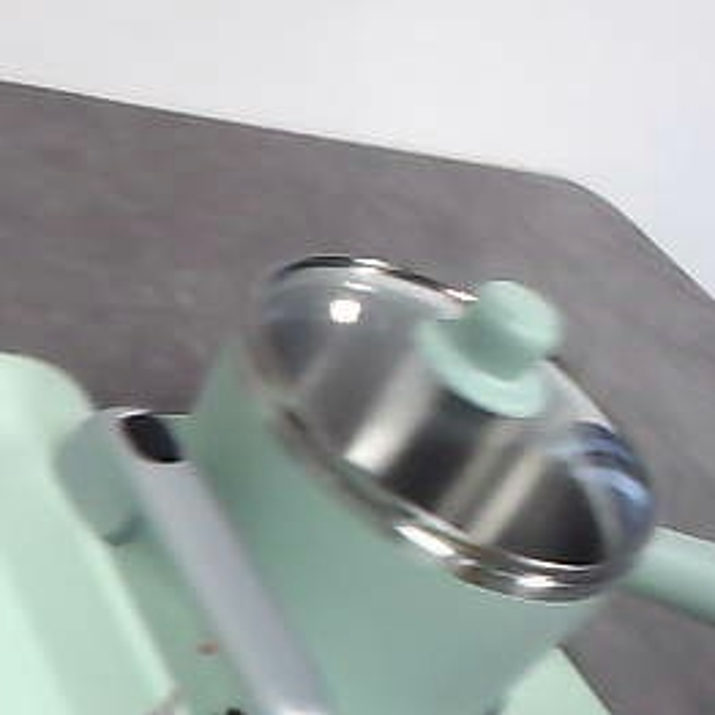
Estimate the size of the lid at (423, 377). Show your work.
Real span ~ 15.0 cm
Endpoints: (292, 265), (631, 557)
Span in pixels = sqrt((631 - 292)**2 + (557 - 265)**2) = 447 px
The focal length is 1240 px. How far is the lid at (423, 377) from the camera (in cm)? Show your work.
Distance = focal length * real span / span in pixels = 1240 * 15.0 / 447 = 41.6 cm
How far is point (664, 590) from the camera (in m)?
0.47
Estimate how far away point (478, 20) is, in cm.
95.7
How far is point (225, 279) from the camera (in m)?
0.73
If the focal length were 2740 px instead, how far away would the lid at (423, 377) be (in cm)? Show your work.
Distance = focal length * real span / span in pixels = 2740 * 15.0 / 447 = 91.9 cm
